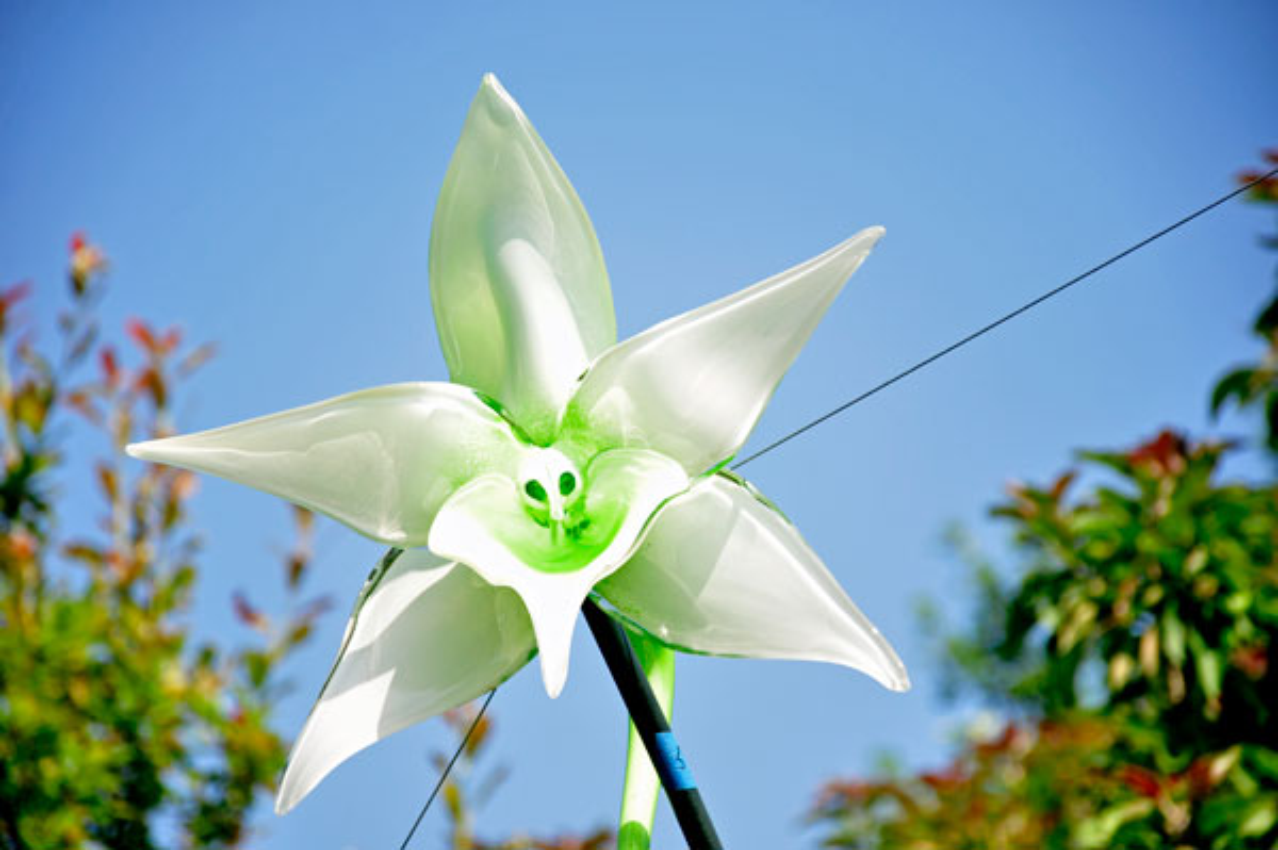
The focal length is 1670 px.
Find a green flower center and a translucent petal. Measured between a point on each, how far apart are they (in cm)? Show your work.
Green flower center: at (552, 493), depth ≈ 92.6 cm
Translucent petal: at (358, 456), depth ≈ 91.1 cm
Difference across the image ≈ 10.7 cm
Depth difference = 92.6 − 91.1 = 1.5 cm
Straight-line distance = √(difference across the image² + depth difference²) = √(10.7² + 1.5²) = 10.8 cm
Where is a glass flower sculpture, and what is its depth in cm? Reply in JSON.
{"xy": [550, 467], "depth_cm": 93.4}
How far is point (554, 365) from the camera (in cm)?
95.5
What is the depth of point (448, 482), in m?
0.929
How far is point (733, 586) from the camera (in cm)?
89.7
